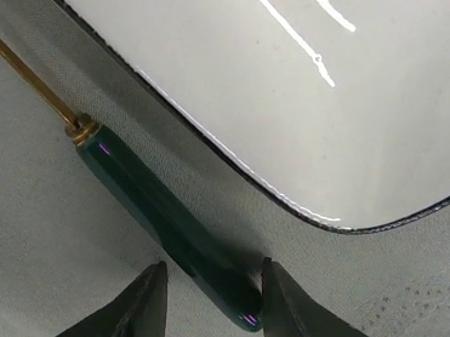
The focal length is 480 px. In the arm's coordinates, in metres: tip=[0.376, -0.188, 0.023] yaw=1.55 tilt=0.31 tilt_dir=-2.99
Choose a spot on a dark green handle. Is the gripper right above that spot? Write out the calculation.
Dark green handle: pixel (140, 190)
Going straight down, the gripper lands at: (212, 273)
Gap right in the picture ≈ -0.019 m
Gap up in the picture ≈ 0.032 m
Picture right, in the arm's axes = (cos(yaw), sin(yaw)) = (cos(1.55), sin(1.55)) = (0.021, 1.000)
Picture up, in the arm's axes = (-sin(yaw), cos(yaw)) = (-1.000, 0.021)
Move = gap right × picture right + gap up × picture up = -0.019 × (0.021, 1.000) + 0.032 × (-1.000, 0.021) = (-0.032, -0.018) m
Target = tip + move = (0.376, -0.188) + (-0.032, -0.018) = (0.344, -0.206) m
Length of the move = √((-0.032)² + (-0.018)²) = 0.037 m
Lined up (within 0.02 m)? 0.037 ≥ 0.02, so no
